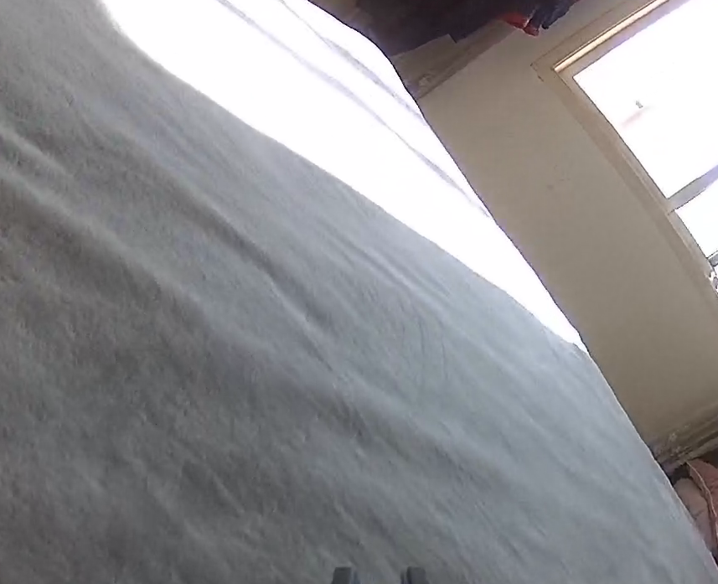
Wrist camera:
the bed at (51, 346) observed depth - 6.0 in.
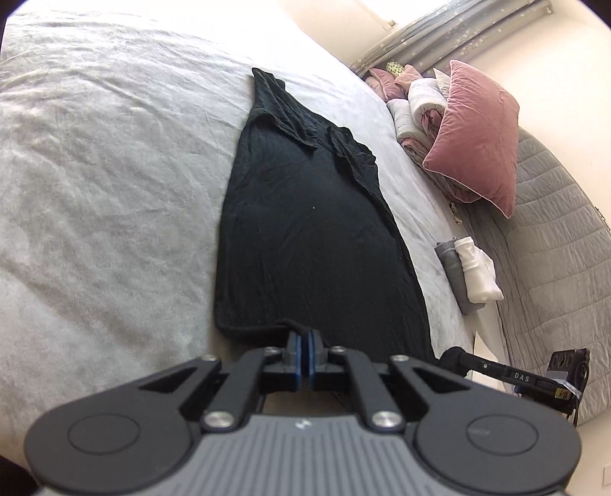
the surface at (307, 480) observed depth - 1.7 in.
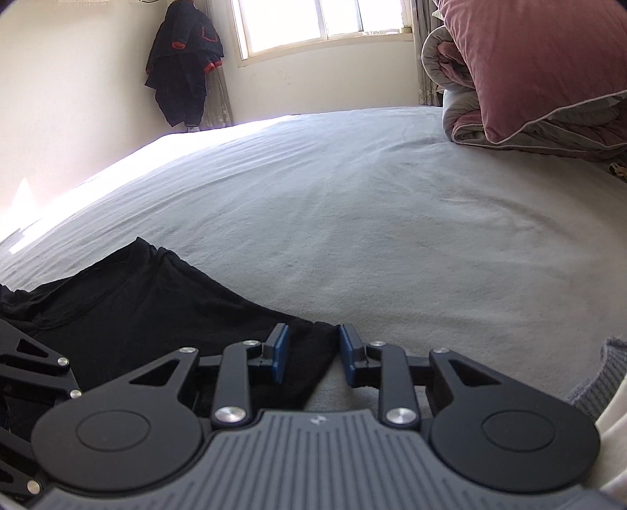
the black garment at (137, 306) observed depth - 8.5 in.
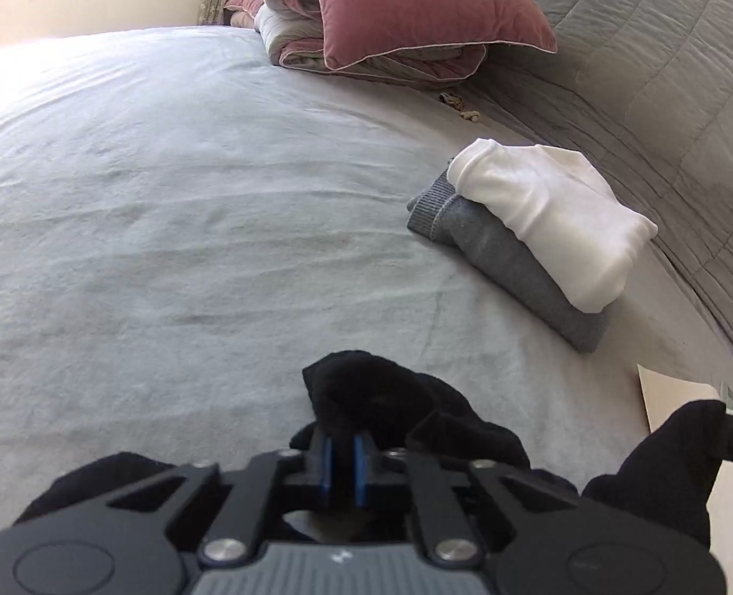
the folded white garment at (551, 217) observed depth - 10.2 in.
